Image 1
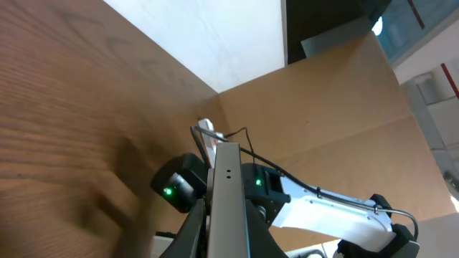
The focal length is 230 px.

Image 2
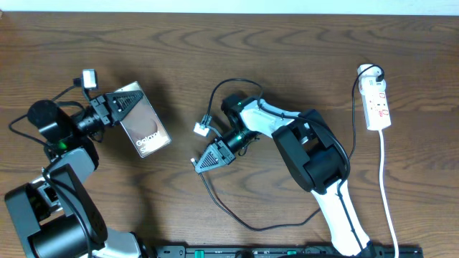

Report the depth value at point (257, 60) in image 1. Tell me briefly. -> Estimated at 0.982 m.
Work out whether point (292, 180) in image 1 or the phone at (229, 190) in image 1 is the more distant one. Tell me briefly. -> Point (292, 180) in image 1 is further away.
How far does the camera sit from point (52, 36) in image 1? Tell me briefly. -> It's 0.311 m away.
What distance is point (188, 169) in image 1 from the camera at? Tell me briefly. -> It's about 0.302 m away.
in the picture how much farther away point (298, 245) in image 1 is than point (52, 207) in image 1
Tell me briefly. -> Point (298, 245) in image 1 sits 0.705 m further back.
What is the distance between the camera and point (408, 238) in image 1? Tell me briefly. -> Its depth is about 0.310 m.
